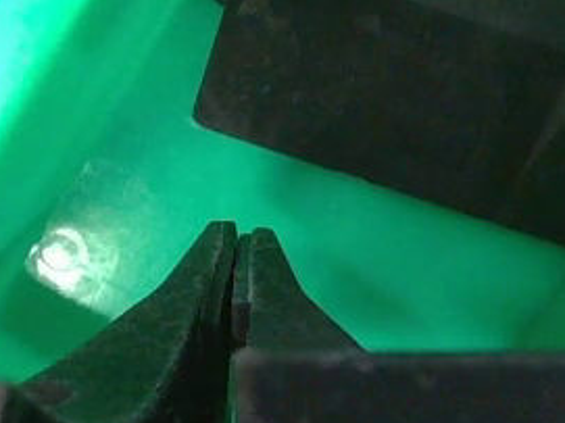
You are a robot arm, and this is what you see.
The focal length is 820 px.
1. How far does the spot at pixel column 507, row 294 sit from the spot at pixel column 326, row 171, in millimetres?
About 47 millimetres.
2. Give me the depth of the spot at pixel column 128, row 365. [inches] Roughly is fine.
About 3 inches.
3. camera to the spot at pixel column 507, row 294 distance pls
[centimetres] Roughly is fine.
About 18 centimetres.
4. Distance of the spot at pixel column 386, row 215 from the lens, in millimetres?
About 171 millimetres.
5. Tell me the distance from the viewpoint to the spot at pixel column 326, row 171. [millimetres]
About 169 millimetres.
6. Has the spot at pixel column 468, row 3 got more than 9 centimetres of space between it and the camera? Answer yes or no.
Yes.
